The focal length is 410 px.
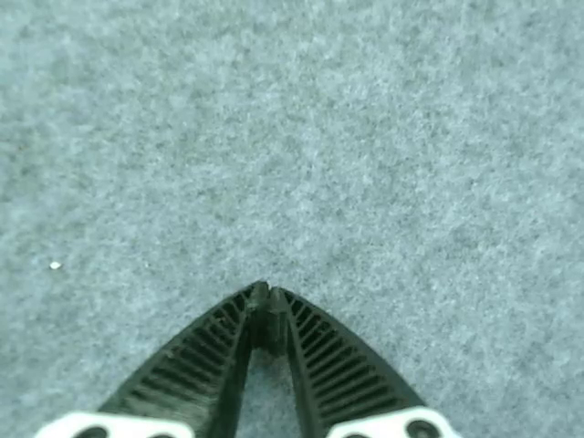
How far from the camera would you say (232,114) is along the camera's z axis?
0.13 m

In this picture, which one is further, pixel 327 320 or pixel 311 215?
pixel 311 215

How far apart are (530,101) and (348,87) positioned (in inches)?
2.82

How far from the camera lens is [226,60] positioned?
12.8 cm

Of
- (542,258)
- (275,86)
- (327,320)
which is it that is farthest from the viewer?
(542,258)

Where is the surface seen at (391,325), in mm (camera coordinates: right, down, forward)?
(30, 35, 137)

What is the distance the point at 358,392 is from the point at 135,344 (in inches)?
2.61

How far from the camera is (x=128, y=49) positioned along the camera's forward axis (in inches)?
4.77

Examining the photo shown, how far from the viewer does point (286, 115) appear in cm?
13.1

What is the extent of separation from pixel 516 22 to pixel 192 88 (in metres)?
0.12

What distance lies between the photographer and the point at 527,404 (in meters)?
0.15

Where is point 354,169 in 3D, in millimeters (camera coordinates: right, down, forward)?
(17, -17, 136)

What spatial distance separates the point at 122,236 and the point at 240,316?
0.137 feet

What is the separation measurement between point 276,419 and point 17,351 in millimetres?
73

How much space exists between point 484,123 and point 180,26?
0.355ft

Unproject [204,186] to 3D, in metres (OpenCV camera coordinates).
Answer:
(-0.029, -0.010, 0.124)

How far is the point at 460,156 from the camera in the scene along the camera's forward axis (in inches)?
5.73

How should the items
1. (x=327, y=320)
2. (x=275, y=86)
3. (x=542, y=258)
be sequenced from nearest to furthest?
(x=327, y=320)
(x=275, y=86)
(x=542, y=258)

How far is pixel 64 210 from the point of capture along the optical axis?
0.11 metres

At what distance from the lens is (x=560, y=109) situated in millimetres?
156

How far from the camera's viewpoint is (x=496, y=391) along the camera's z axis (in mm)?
145

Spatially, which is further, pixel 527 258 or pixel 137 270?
pixel 527 258

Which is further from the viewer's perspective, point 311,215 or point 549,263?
point 549,263
